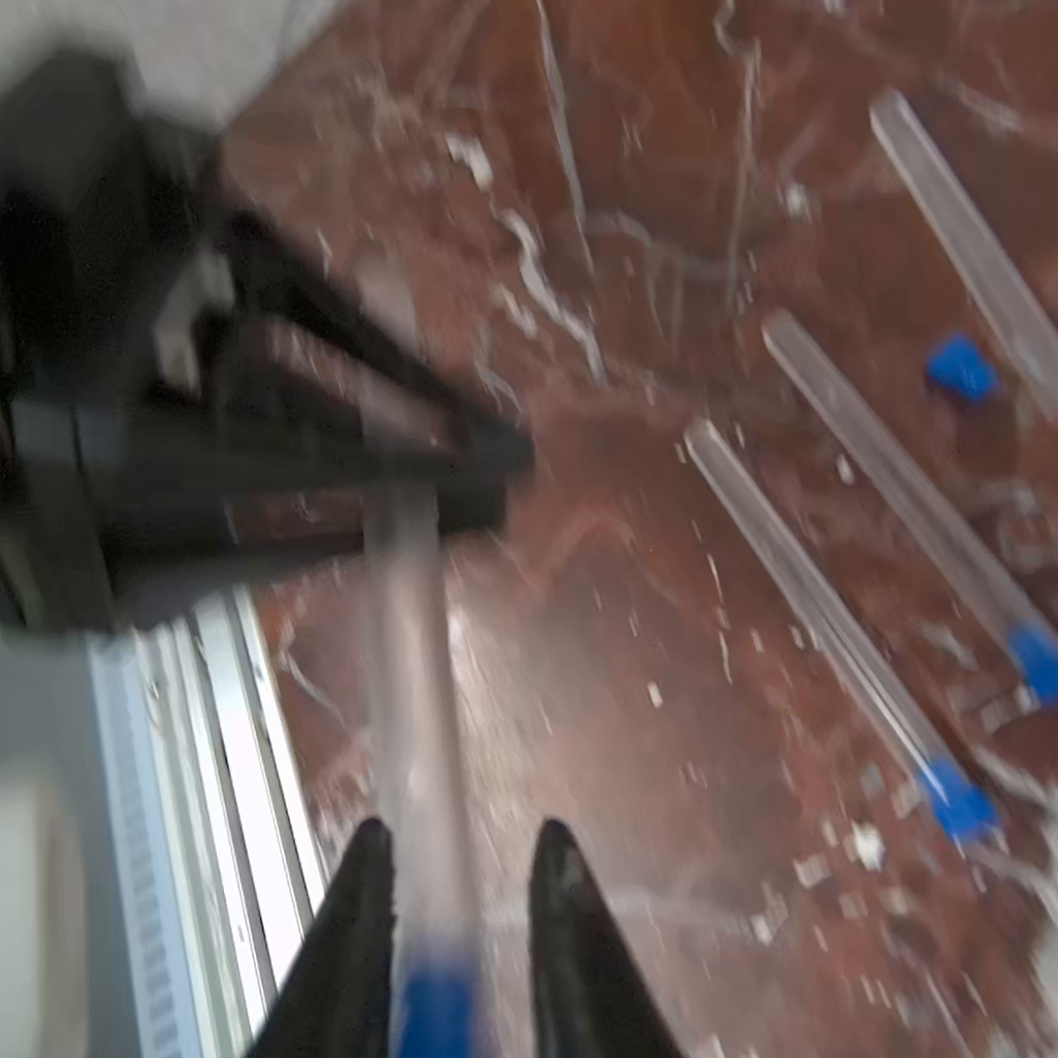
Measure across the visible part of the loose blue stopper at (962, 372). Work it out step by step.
Real size: about 2.6 cm
Edge pixels: (936, 347), (989, 399)
Apparent size = sqrt((989 - 936)^2 + (399 - 347)^2) = 74 px
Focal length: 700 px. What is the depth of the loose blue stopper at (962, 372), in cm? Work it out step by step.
Distance from the camera = focal length * real size / apparent size = 700 * 2.6 / 74 = 24.6 cm
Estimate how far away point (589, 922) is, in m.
0.07
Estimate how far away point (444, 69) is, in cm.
46.1
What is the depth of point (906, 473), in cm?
26.6
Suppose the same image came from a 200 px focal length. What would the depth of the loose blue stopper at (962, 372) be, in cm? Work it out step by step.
Distance from the camera = focal length * real size / apparent size = 200 * 2.6 / 74 = 7.0 cm
